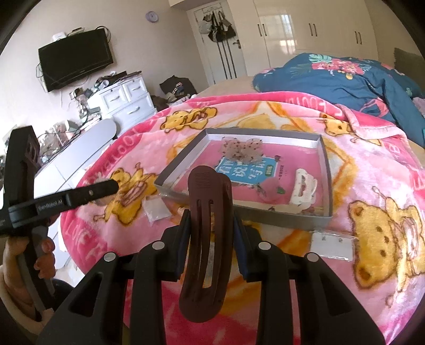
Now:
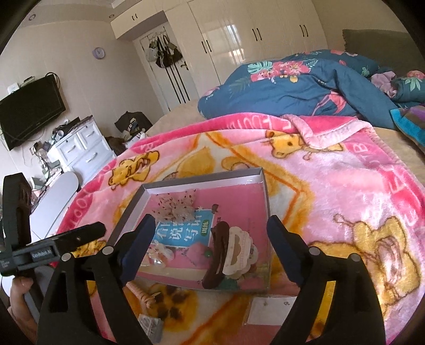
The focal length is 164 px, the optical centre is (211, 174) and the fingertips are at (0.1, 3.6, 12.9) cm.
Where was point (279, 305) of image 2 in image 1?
[335, 241]
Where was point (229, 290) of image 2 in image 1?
[293, 222]
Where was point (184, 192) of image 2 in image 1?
[250, 139]
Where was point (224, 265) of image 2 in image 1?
[291, 195]
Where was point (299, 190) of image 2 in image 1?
[346, 161]
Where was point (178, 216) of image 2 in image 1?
[247, 156]
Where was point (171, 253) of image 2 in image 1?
[235, 187]
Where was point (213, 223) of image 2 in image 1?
[277, 168]
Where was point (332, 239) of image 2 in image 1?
[370, 203]
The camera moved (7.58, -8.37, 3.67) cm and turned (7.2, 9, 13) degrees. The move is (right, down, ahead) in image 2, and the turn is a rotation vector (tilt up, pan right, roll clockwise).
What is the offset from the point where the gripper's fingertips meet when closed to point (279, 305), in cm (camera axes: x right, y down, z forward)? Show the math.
Same point in image 1: (335, 241)
Lens distortion: too large to triangulate
Depth ≈ 13.6 cm
Right of the camera ≈ 8.2 cm
Down from the camera ≈ 15.7 cm
From the fingertips = (right, down, depth) − fingertips = (8.2, 15.7, 13.6) − (0.1, 3.6, 12.9) = (8.1, 12.1, 0.7) cm
Would the fingertips close on that exact spot? no
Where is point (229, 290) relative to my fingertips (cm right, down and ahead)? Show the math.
Same point in image 1: (293, 222)
Lens distortion: too large to triangulate
Depth ≈ 15.5 cm
Right of the camera ≈ 2.1 cm
Down from the camera ≈ 13.6 cm
From the fingertips = (right, down, depth) − fingertips = (2.1, 13.6, 15.5) − (0.1, 3.6, 12.9) = (2.0, 10.0, 2.6) cm
Would the fingertips close on that exact spot? no
